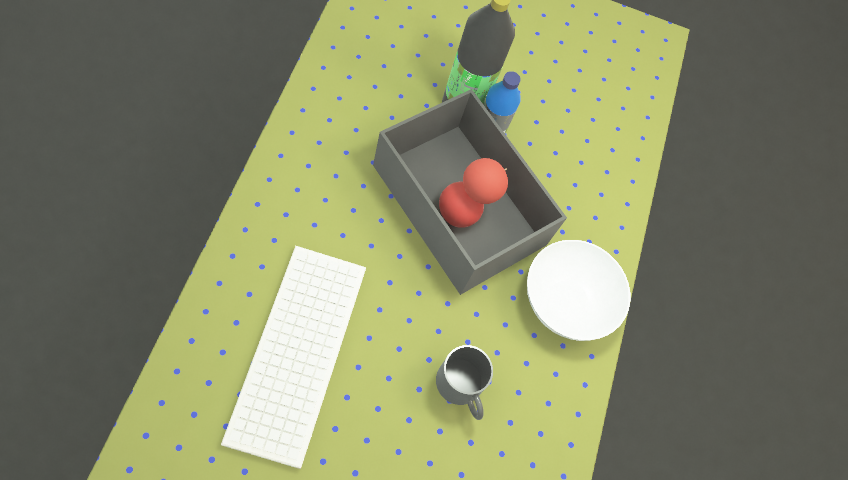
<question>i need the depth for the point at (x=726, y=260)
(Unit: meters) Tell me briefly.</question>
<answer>It's 2.27 m away.</answer>
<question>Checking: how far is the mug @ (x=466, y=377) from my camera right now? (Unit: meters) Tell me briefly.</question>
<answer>Depth: 1.34 m.</answer>
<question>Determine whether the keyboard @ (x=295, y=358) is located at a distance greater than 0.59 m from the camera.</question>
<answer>yes</answer>
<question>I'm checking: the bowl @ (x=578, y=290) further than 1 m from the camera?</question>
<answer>yes</answer>
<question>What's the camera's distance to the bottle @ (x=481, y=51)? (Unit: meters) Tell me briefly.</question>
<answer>I'd estimate 1.36 m.</answer>
